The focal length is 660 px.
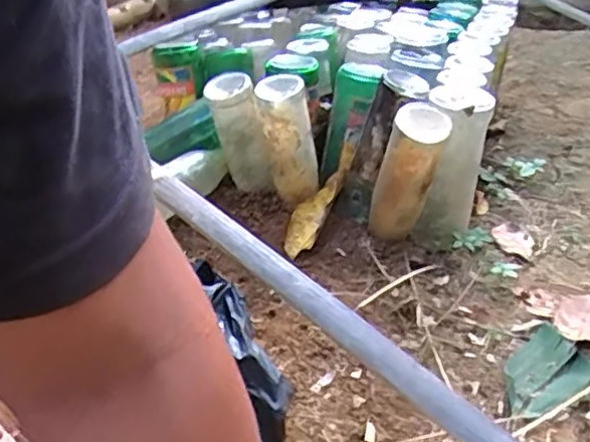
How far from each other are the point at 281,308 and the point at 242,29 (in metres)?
0.55

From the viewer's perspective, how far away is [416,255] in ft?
2.64

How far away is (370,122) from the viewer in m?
0.79

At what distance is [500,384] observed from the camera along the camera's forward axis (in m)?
0.62

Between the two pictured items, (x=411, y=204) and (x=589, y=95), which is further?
(x=589, y=95)

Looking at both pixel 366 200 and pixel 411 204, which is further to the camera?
pixel 366 200

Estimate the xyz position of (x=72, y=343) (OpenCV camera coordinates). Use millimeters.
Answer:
(-80, 44, 236)

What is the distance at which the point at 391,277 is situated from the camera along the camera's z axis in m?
0.77

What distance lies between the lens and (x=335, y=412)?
594 millimetres

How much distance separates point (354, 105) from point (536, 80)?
30.77 inches

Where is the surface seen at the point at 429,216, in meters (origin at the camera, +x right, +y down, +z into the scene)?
(0.167, -0.006, 0.827)

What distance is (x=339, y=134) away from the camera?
2.913ft

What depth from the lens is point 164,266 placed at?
25.1cm

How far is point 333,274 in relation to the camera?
30.32 inches

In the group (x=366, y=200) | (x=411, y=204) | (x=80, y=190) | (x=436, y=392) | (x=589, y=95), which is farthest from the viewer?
(x=589, y=95)

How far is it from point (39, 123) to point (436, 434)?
1.541 feet

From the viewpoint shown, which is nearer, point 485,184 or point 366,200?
point 366,200

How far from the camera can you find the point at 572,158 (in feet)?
3.44

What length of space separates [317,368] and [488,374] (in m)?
0.16

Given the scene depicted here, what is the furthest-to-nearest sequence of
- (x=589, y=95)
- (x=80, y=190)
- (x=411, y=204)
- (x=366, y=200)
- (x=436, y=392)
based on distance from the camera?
(x=589, y=95), (x=366, y=200), (x=411, y=204), (x=436, y=392), (x=80, y=190)

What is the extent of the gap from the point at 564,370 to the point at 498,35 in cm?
55.9

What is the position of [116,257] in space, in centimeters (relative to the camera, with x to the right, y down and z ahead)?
(-6.2, 1.3, 22.6)

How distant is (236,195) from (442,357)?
36.0 cm
